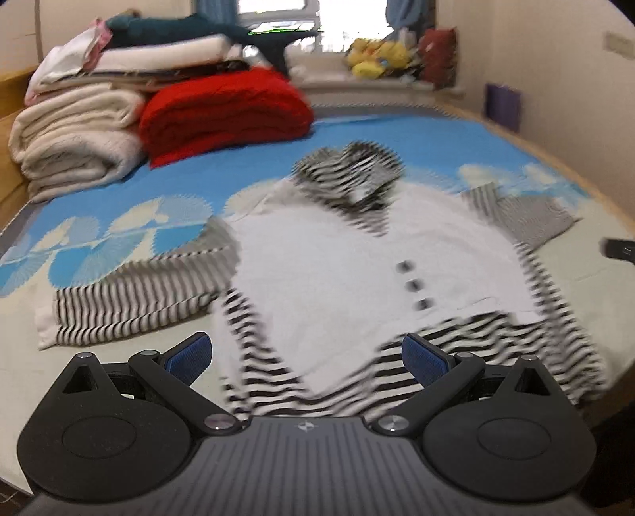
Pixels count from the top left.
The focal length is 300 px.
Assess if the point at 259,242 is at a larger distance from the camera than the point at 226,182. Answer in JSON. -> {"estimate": false}
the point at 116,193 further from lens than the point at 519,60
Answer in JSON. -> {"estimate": false}
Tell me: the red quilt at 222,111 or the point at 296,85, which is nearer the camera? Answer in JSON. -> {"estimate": "red quilt at 222,111"}
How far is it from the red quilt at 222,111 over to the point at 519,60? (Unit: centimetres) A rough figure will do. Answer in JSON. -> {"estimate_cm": 159}
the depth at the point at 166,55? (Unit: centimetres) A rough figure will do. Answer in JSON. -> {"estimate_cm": 76}
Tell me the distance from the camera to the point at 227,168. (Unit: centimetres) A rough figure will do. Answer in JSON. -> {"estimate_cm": 81}
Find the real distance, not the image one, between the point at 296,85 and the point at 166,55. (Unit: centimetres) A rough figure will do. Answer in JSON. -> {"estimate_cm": 70}
